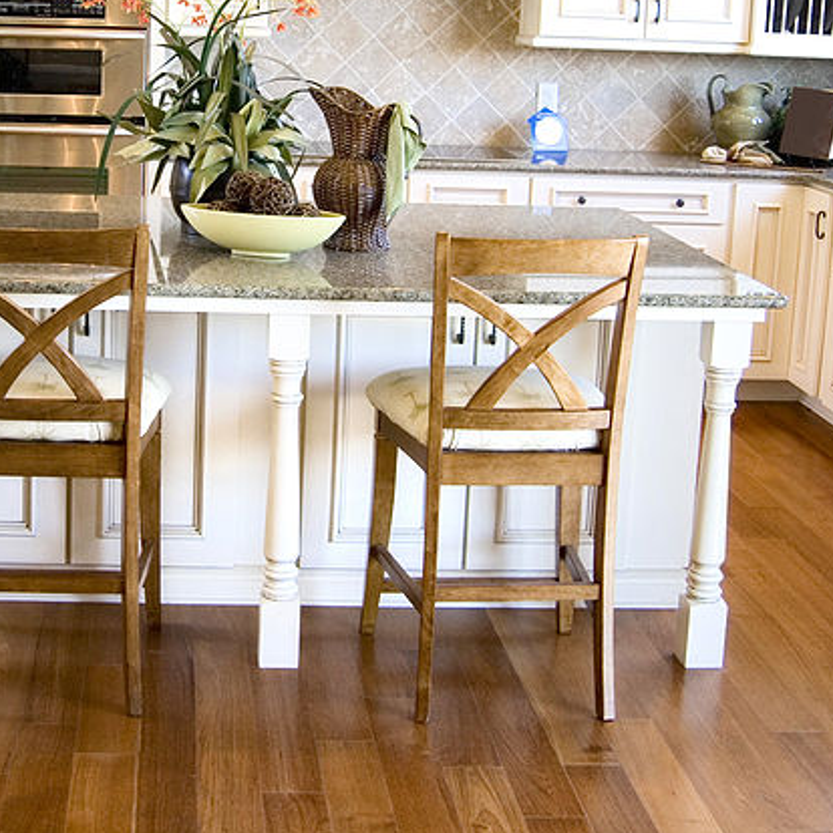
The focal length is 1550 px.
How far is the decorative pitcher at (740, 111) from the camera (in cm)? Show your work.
Endpoints: (726, 76), (726, 148)
True size ≈ 27.7 cm
Apparent size = 148 - 76 = 72 px
Depth = focal length · true size / apparent size = 1550 · 27.7 / 72 = 596.3 cm
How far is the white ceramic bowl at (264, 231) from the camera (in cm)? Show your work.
Endpoints: (183, 212), (343, 222)
True size ≈ 34.1 cm
Apparent size = √((343 - 183)² + (222 - 212)²) = 160 px
Depth = focal length · true size / apparent size = 1550 · 34.1 / 160 = 330.3 cm
